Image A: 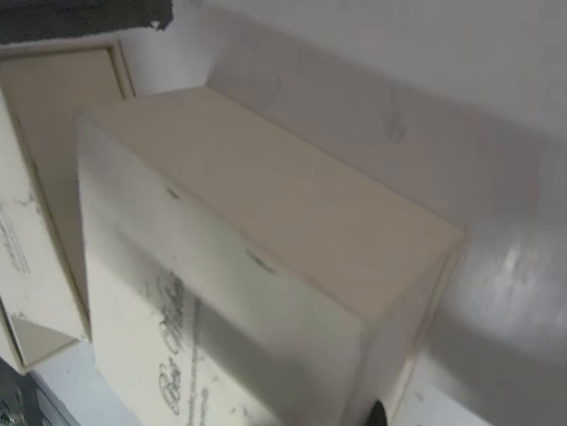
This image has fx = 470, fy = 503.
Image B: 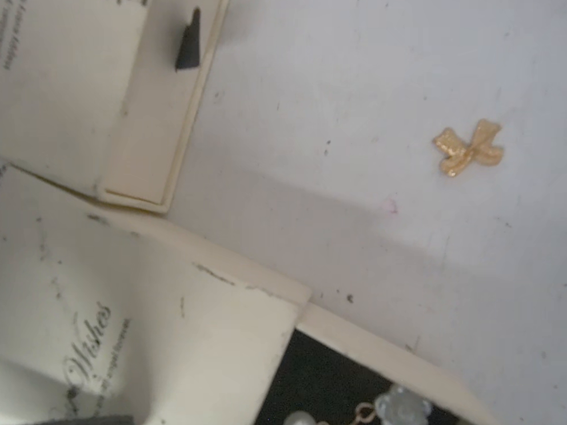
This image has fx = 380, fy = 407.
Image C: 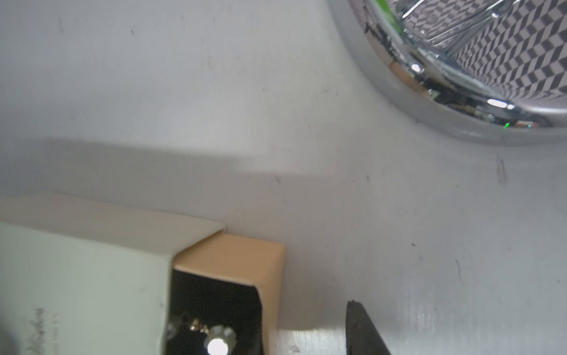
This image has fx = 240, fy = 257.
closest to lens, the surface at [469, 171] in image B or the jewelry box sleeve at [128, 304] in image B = jewelry box sleeve at [128, 304] in image B
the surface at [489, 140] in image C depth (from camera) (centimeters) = 8.8
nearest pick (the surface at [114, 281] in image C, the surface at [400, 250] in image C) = surface at [114, 281] in image C
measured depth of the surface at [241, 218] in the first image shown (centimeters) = 8.1
